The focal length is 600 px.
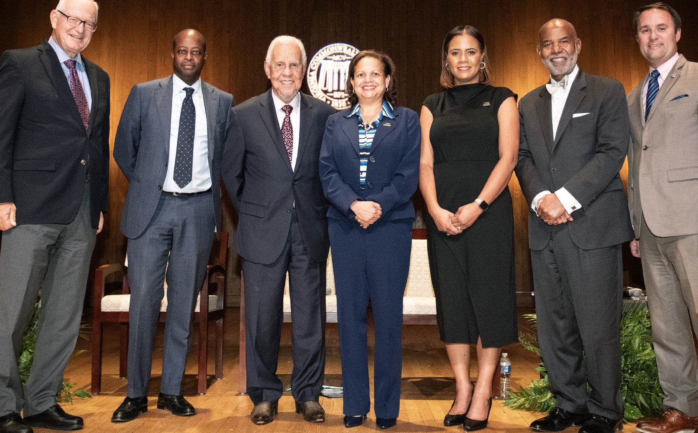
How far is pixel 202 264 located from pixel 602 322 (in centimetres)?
192

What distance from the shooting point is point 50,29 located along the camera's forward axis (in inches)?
302

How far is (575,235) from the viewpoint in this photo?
2.57m

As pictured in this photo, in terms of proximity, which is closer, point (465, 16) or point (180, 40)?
point (180, 40)

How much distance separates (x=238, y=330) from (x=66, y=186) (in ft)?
12.1

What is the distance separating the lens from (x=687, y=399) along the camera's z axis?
2562mm

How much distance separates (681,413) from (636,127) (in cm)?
128

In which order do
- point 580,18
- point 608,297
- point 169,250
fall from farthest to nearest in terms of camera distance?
point 580,18 > point 169,250 > point 608,297

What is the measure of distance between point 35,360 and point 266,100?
63.0 inches

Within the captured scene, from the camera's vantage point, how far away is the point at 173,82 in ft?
10.3

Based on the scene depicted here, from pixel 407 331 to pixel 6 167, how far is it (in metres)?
4.34

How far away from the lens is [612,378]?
2.54 meters

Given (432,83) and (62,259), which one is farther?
(432,83)

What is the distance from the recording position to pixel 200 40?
3.24m

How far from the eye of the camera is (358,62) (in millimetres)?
2762

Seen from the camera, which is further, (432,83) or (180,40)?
(432,83)

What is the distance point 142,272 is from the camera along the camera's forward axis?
2.96 m

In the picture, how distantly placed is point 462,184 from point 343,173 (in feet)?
1.75

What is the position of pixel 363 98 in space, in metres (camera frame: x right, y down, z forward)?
(0.07, -0.54, 2.75)

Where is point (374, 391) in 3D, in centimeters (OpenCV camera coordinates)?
(12, 82, 282)

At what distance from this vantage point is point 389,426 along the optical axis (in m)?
2.65

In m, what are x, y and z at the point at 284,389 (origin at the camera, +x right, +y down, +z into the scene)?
(-0.38, 1.01, 3.53)

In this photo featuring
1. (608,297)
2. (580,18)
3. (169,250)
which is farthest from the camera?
(580,18)
